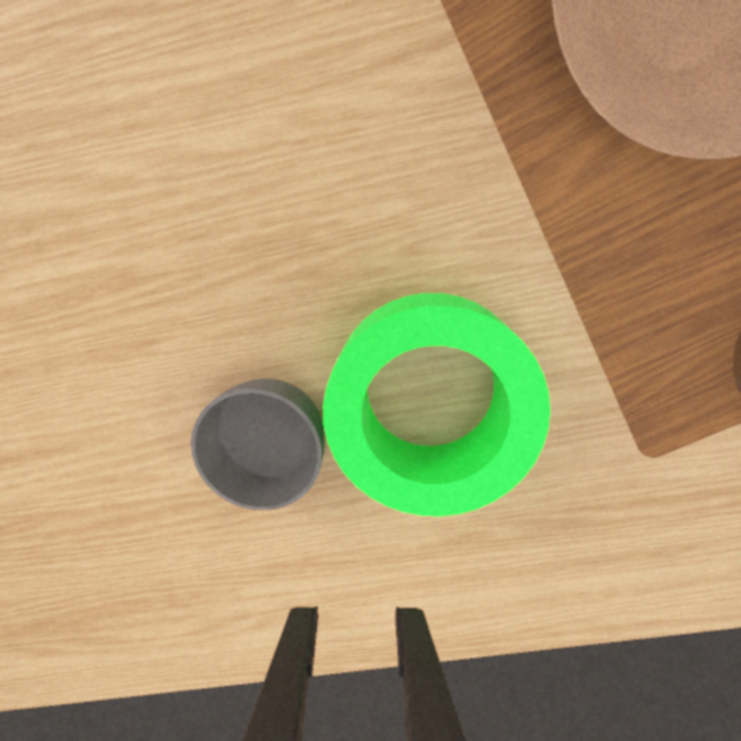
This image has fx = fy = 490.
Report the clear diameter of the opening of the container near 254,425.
71 mm.
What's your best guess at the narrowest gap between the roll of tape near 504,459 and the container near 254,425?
8 mm.
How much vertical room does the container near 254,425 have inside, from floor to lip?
30 mm.
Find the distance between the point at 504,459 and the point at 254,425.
152 mm.
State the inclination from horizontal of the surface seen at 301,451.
0°.
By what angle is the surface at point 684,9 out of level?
0°.
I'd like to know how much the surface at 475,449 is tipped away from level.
90°.
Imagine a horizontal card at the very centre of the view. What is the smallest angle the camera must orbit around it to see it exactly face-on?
17°.
